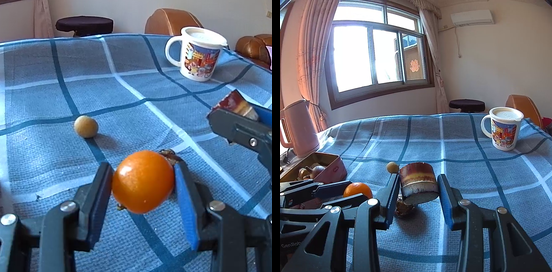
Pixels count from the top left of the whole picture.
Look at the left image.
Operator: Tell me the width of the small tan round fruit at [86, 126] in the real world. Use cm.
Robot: I'd estimate 2.9 cm.
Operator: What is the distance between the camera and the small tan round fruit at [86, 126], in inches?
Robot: The small tan round fruit at [86, 126] sits about 8.7 in away.
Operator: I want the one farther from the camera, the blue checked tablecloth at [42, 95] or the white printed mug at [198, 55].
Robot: That would be the white printed mug.
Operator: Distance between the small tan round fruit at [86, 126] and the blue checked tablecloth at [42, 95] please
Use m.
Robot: About 0.124 m, straight-line.
